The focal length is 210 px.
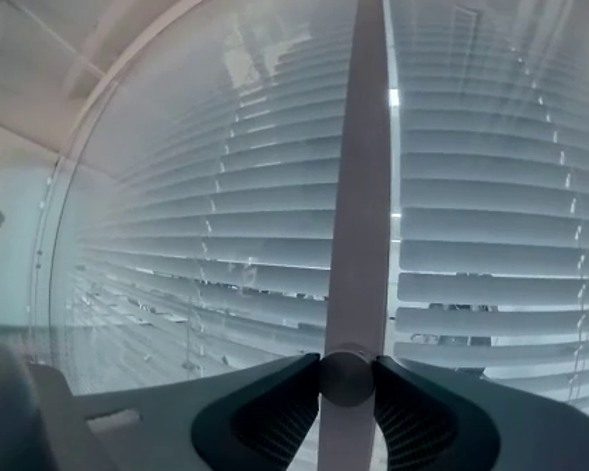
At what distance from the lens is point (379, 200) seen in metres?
0.110

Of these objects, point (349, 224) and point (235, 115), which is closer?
point (349, 224)

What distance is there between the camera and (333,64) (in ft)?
0.684

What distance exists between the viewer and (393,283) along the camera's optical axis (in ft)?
0.412

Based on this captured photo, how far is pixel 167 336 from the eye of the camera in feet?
0.766

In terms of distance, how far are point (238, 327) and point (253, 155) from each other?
0.166m

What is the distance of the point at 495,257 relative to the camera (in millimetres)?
96

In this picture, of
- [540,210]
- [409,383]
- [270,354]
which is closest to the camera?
[409,383]

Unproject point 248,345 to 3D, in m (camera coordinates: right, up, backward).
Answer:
(-0.044, -0.094, -0.174)

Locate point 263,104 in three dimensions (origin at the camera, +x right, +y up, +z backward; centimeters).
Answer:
(-4.2, 15.3, -23.8)

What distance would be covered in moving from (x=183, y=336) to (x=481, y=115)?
361 mm

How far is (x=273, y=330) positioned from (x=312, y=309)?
1.56 inches

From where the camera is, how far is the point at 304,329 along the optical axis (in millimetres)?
153

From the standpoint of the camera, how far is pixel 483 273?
3.87 inches

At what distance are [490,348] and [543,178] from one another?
0.135 meters

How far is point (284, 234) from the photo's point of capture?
0.178 meters

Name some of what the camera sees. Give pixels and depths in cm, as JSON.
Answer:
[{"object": "wand", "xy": [343, 379], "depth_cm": 9.0}]

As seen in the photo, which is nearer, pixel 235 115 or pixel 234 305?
pixel 234 305
